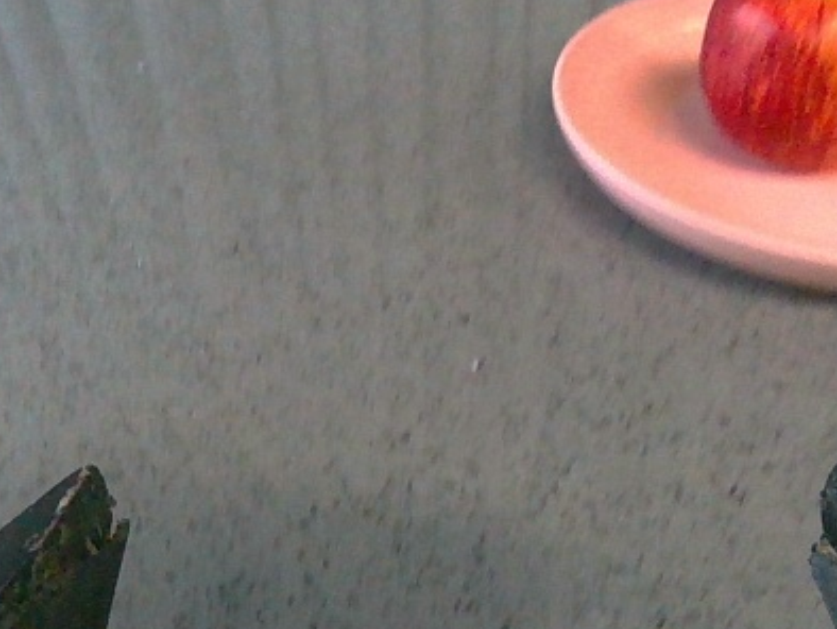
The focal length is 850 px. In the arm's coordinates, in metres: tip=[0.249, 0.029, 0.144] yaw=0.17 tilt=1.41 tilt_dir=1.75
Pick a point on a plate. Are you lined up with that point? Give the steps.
Plate: pixel (653, 160)
Spot straight below the gripper: below the image
Gap right in the image ≈ 0.089 m
Gap up in the image ≈ 0.209 m
Image right, in the arm's axes = (cos(yaw), sin(yaw)) = (cos(0.17), sin(0.17)) = (0.986, 0.169)
Image up, in the arm's axes = (-sin(yaw), cos(yaw)) = (-0.169, 0.986)
Move = gap right × image right + gap up × image up = 0.089 × (0.986, 0.169) + 0.209 × (-0.169, 0.986) = (0.052, 0.221) m
Target = tip + move = (0.249, 0.029) + (0.052, 0.221) = (0.301, 0.250) m
Distance to move = √(0.052² + 0.221²) = 0.227 m
Lined up (within 0.02 m)? 0.227 ≥ 0.02, so no
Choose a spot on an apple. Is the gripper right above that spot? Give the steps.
Apple: pixel (816, 56)
Spot straight below the gripper: below the image
Gap right in the image ≈ 0.126 m
Gap up in the image ≈ 0.185 m
Image right, in the arm's axes = (cos(yaw), sin(yaw)) = (cos(0.17), sin(0.17)) = (0.986, 0.169)
Image up, in the arm's axes = (-sin(yaw), cos(yaw)) = (-0.169, 0.986)
Move = gap right × image right + gap up × image up = 0.126 × (0.986, 0.169) + 0.185 × (-0.169, 0.986) = (0.093, 0.204) m
Target = tip + move = (0.249, 0.029) + (0.093, 0.204) = (0.342, 0.233) m
Distance to move = √(0.093² + 0.204²) = 0.224 m
Lined up (within 0.02 m)? 0.224 ≥ 0.02, so no
